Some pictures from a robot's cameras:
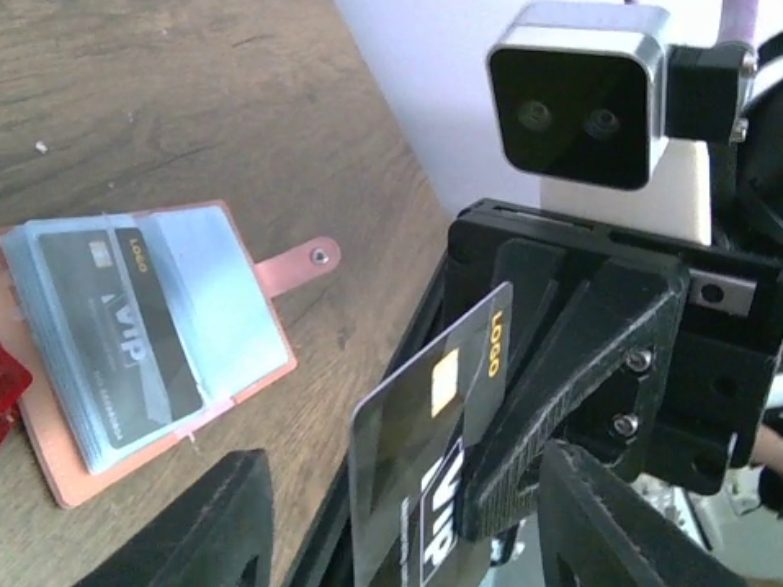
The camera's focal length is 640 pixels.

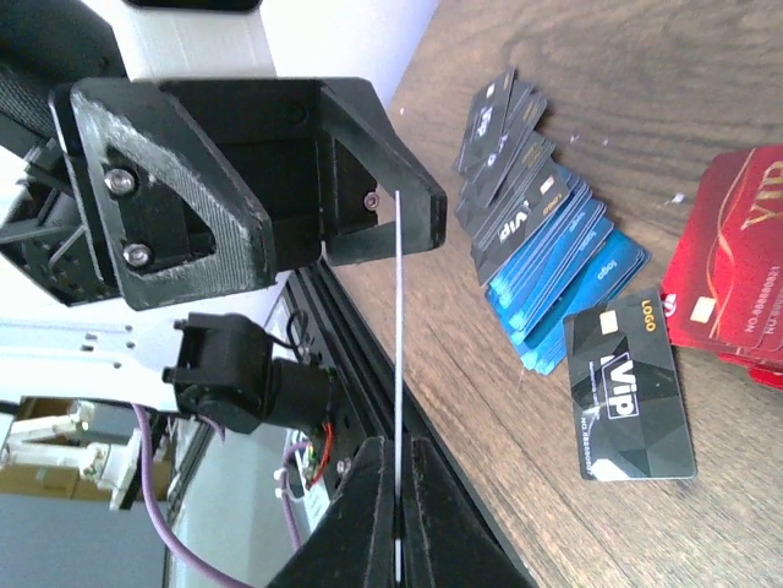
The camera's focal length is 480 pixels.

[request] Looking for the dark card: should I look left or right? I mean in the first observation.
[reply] left
